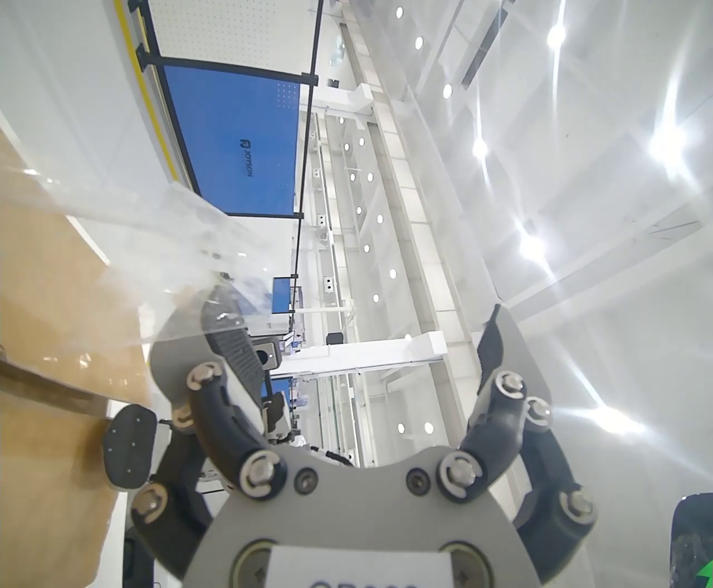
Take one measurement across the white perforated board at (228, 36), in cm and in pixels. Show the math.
Actual size: about 98.9 cm
Edge pixels: (156, 36), (312, 36)
Size in the image = 312 - 156 = 156 px
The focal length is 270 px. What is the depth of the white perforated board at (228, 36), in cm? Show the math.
Depth = focal length * actual size / size in the image = 270 * 98.9 / 156 = 171.2 cm
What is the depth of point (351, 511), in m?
0.054
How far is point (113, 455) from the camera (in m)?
0.172
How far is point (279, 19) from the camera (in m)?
1.576
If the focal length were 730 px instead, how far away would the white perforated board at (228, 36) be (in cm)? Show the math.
Depth = focal length * actual size / size in the image = 730 * 98.9 / 156 = 462.8 cm
